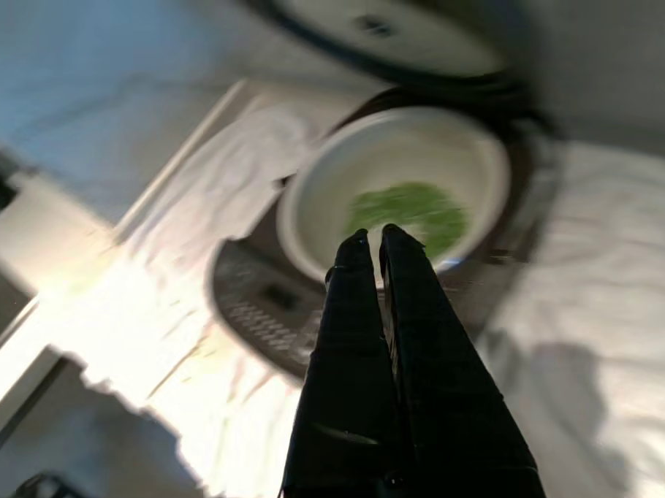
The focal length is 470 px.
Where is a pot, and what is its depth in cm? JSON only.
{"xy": [387, 183], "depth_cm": 58.0}
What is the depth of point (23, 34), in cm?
64.2
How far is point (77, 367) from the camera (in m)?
0.884
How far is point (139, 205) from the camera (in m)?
0.846
